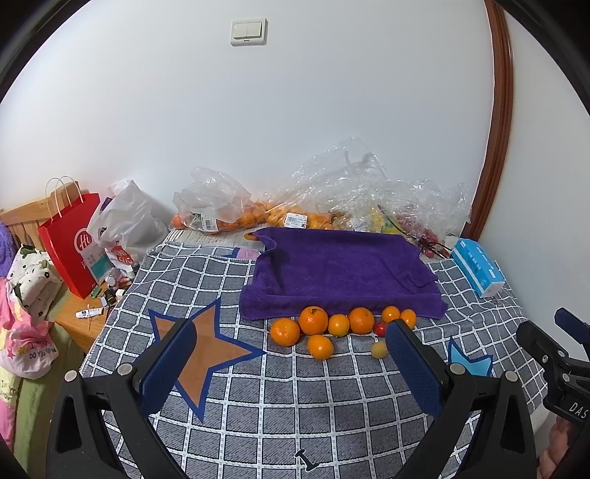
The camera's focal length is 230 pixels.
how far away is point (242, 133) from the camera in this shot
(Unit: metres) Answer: 0.508 m
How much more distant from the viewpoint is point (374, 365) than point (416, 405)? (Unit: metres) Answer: 0.061 m
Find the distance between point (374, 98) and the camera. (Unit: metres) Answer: 0.452 m
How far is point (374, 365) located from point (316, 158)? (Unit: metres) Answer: 0.439 m
